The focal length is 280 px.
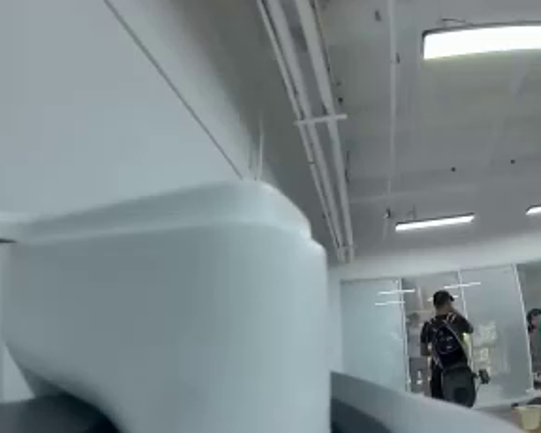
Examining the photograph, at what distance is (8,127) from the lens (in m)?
0.425

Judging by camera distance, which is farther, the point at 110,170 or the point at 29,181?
the point at 110,170

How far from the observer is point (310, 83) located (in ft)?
5.893

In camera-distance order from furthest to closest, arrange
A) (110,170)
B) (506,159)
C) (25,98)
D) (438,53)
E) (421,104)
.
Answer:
(506,159), (421,104), (438,53), (110,170), (25,98)

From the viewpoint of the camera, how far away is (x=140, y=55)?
84.5 centimetres

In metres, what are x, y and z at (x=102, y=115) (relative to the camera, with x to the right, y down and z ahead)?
(-0.457, -0.280, 0.680)

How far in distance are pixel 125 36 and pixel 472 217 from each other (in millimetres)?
4403

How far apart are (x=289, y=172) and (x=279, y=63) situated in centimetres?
150.0

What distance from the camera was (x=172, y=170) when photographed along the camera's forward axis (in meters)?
0.990

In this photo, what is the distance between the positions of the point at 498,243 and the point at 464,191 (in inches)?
42.44

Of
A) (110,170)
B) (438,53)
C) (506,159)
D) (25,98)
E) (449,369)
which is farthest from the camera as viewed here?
(506,159)

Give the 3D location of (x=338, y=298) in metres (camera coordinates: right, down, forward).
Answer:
(1.172, 1.401, 4.737)

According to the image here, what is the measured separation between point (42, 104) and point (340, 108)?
2.948 meters

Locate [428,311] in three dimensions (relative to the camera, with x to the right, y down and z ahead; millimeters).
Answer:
(2587, 1533, 4228)

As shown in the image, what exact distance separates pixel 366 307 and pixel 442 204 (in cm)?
225.3

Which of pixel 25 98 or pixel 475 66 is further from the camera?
pixel 475 66

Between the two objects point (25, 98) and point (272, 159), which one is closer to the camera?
point (25, 98)

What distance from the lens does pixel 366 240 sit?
4911 mm

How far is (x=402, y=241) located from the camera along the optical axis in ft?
15.418

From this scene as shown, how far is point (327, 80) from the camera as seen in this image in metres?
1.635

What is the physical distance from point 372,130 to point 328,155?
3.926ft

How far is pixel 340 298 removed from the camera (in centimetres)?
476.3

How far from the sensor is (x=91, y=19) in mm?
634
